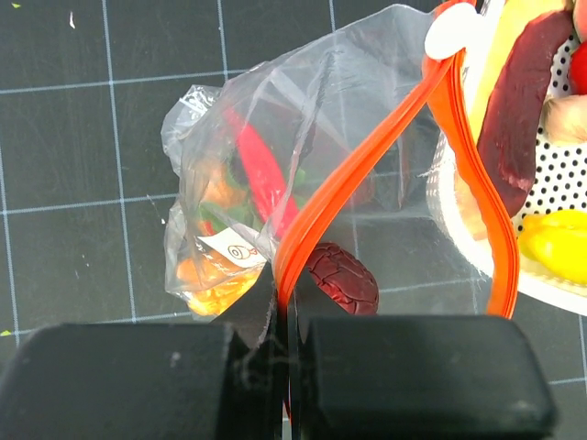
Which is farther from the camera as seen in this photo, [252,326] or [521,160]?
[521,160]

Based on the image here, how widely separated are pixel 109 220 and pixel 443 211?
0.279 meters

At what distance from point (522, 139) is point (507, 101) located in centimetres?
3.6

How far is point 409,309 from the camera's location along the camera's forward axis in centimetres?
33.5

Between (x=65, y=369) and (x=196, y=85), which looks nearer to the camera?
(x=65, y=369)

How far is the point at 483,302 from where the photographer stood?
0.339 meters

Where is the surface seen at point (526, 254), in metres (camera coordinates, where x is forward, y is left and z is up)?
(0.308, -0.200, -0.028)

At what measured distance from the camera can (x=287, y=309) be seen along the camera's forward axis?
0.304ft

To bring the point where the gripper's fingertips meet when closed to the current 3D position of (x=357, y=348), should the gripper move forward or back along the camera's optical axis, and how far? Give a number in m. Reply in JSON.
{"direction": "back", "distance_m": 0.117}

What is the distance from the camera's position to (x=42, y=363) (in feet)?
0.105

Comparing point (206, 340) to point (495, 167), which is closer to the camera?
point (206, 340)

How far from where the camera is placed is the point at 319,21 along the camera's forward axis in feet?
1.093

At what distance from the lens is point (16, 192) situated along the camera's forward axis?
31.7 centimetres

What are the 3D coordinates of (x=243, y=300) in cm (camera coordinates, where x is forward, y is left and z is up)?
(9.8, 1.4, -2.1)

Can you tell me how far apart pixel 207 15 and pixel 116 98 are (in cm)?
11.3

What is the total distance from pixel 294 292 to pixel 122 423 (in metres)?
0.075

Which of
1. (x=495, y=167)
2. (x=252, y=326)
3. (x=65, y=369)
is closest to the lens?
(x=65, y=369)

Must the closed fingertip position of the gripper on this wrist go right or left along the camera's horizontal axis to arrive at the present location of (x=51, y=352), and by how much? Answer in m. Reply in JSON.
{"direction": "left", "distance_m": 0.019}

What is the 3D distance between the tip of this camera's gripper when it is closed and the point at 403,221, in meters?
0.215

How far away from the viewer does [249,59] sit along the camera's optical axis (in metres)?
0.329

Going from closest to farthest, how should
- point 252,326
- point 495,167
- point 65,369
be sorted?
point 65,369 < point 252,326 < point 495,167

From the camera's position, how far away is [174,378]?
0.102 feet

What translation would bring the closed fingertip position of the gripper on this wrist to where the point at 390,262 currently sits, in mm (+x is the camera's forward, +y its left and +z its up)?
(186, -93, -20)

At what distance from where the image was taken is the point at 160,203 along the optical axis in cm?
32.4

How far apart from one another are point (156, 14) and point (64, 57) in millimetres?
91

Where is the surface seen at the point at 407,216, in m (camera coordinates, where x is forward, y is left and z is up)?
(0.336, -0.106, 0.005)

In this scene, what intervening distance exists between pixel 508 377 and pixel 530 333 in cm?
38.5
